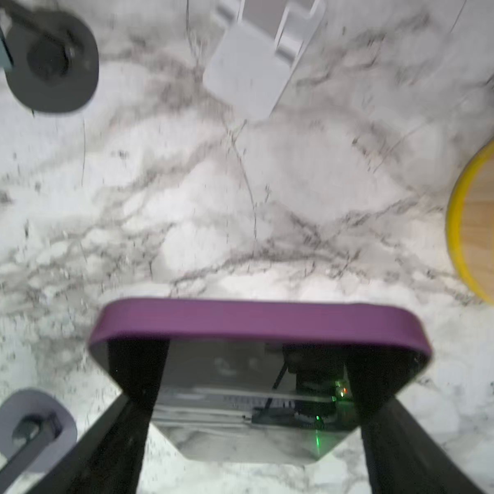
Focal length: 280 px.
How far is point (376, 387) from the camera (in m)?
0.066
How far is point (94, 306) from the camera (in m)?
0.267
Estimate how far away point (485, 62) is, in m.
0.242
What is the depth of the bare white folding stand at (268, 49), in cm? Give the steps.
Real span: about 6.8 cm
Edge pixels: (224, 25), (296, 64)
Apparent span = sqrt((296 - 224)^2 + (64 - 25)^2) = 82 px
Distance from the camera = focal length * real span / apparent span = 280 * 6.8 / 82 = 23.2 cm
